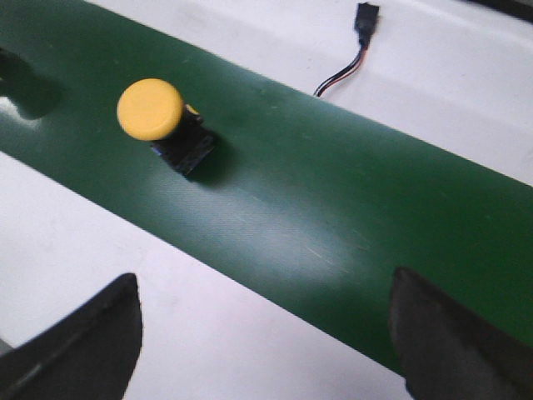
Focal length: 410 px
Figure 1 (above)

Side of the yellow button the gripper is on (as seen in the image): right
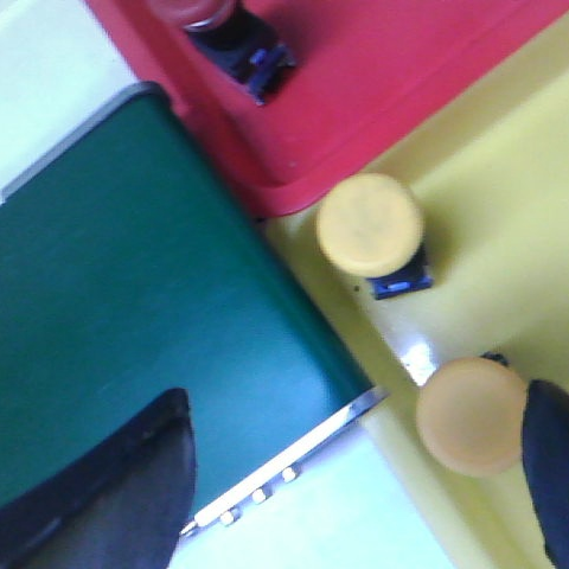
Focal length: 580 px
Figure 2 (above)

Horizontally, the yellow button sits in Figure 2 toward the right.
